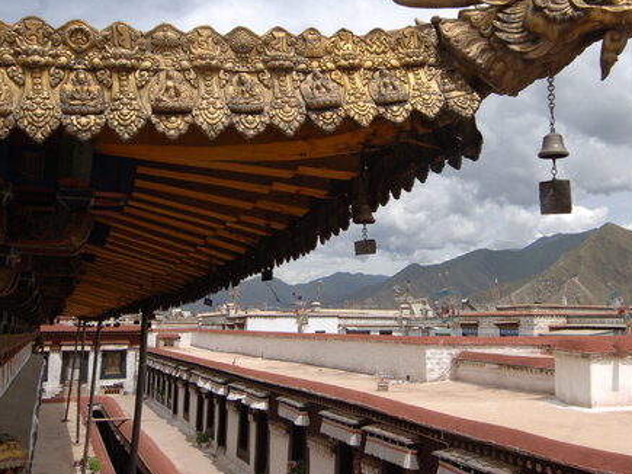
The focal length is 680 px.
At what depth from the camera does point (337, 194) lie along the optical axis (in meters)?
3.66

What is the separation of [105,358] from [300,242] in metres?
41.8

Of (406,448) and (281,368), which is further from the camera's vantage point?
(281,368)

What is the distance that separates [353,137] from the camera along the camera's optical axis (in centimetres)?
266

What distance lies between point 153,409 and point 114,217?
114ft

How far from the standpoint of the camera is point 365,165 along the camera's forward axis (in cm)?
331

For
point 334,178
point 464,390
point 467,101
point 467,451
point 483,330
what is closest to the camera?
point 467,101

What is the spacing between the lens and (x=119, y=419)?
22975 mm

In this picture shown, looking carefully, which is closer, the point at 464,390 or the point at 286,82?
the point at 286,82

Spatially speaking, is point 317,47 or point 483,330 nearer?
point 317,47

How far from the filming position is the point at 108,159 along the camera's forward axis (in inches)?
115

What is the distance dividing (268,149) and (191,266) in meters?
3.95

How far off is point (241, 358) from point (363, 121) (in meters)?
31.4

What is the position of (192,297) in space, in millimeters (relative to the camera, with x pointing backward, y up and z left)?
(-8496, -734, 1511)

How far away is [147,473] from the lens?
1766 cm

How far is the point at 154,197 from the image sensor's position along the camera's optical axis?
378 centimetres

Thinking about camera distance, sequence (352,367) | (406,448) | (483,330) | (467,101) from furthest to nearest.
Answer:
1. (483,330)
2. (352,367)
3. (406,448)
4. (467,101)

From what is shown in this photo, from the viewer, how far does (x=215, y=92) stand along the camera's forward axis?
7.97 feet

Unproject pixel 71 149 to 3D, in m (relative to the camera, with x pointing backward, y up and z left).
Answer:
(-2.72, 0.35, 0.96)

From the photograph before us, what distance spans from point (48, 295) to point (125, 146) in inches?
272

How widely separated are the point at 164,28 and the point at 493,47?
1193 mm

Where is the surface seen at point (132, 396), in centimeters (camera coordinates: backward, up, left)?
(-4174, -949, 1092)

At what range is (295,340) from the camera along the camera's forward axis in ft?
92.1
